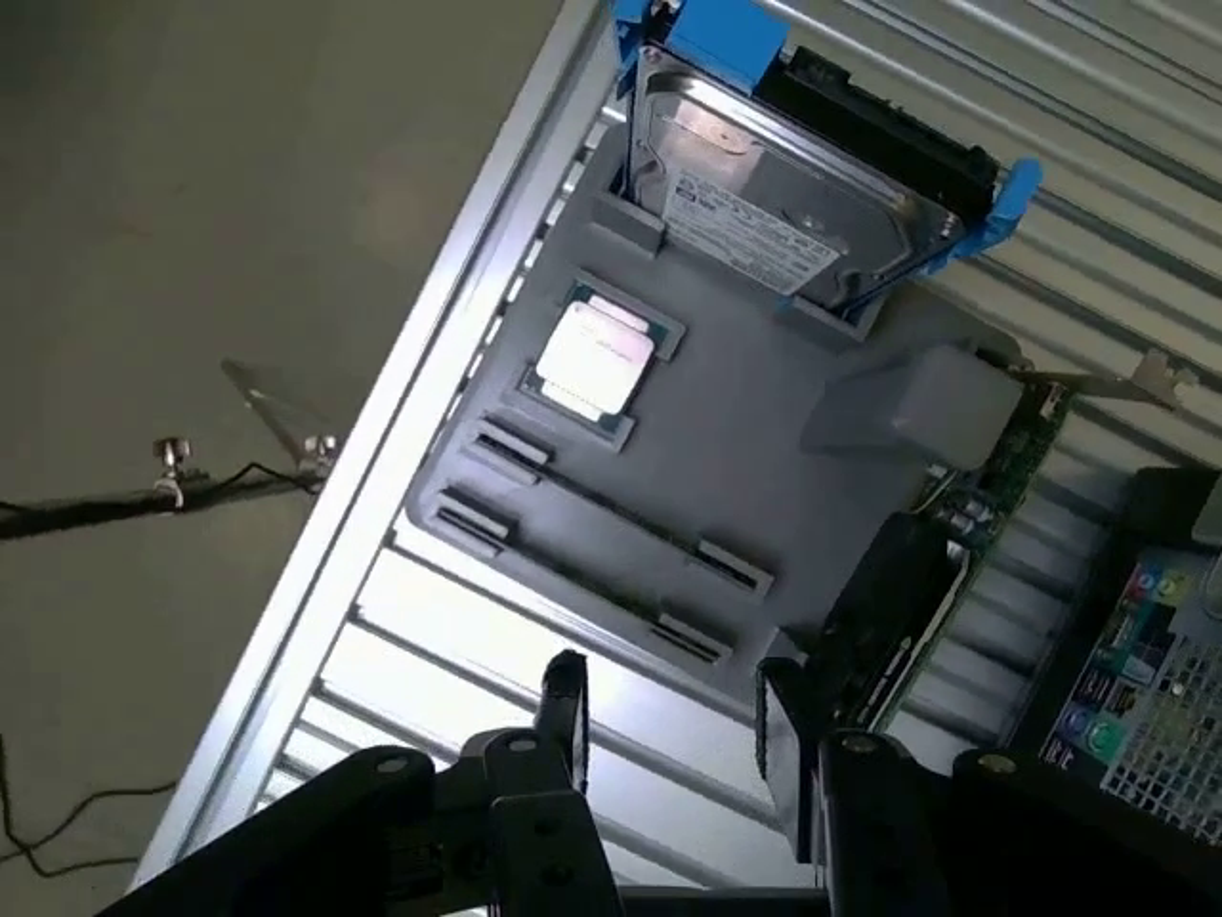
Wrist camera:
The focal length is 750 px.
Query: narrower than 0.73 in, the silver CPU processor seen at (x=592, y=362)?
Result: No.
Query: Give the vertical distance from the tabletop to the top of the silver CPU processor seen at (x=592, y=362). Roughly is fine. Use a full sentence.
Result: Measured up from the tabletop, the highest point of the silver CPU processor seen at (x=592, y=362) is at 1 in.
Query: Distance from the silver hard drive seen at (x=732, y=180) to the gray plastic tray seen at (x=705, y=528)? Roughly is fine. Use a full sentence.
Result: The estimated distance from the silver hard drive seen at (x=732, y=180) to the gray plastic tray seen at (x=705, y=528) is 6 in.
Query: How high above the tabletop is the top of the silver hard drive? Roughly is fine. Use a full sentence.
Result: Measured up from the tabletop, the highest point of the silver hard drive is at 6 in.
